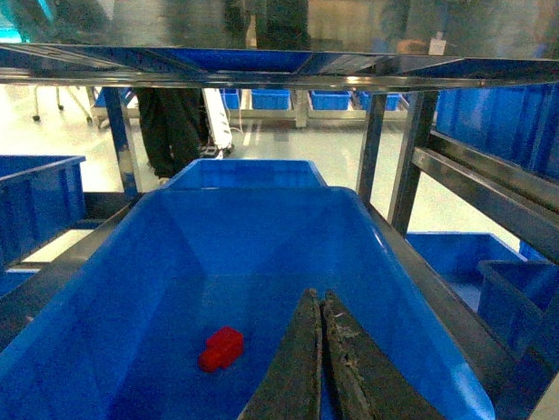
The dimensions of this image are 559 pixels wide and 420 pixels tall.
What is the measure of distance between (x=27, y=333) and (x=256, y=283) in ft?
1.286

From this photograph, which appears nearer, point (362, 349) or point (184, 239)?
point (362, 349)

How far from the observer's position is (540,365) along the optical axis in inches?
12.83

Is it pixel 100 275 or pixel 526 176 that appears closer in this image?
pixel 100 275

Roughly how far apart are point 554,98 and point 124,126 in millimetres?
928

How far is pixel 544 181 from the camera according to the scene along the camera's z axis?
1.790 feet

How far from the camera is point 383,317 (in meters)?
0.382

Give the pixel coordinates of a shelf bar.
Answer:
[262,70]

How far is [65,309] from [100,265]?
74 mm

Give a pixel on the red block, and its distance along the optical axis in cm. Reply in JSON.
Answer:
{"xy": [221, 348], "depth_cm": 44.8}

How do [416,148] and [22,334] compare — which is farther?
[416,148]

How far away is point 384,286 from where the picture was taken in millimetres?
390

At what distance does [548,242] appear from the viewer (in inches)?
19.31

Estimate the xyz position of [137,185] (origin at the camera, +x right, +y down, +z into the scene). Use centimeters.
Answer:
(-40.5, -6.8, 104.7)

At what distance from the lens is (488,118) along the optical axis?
785 mm

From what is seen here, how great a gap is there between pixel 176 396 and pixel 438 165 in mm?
721

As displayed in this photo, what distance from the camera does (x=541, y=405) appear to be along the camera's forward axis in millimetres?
326

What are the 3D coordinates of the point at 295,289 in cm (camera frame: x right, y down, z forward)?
(2.6, 13.5, 61.5)

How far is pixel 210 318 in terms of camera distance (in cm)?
55.0
